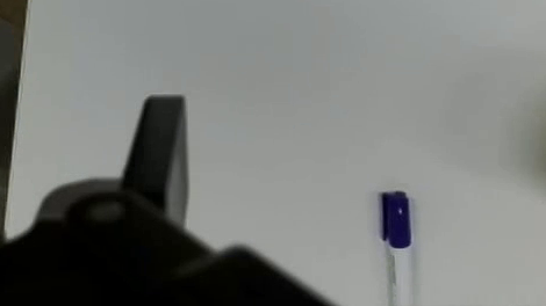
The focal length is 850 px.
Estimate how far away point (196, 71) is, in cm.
59.2
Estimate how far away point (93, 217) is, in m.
0.113
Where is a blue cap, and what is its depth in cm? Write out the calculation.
Location: (392, 201)
Edges: (394, 191), (396, 247)
Span in the image = sqrt((396 - 394)^2 + (247 - 191)^2) = 56 px
True span: about 4.0 cm
Depth = focal length * true span / span in the image = 850 * 4.0 / 56 = 60.7 cm
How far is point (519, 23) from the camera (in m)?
0.551
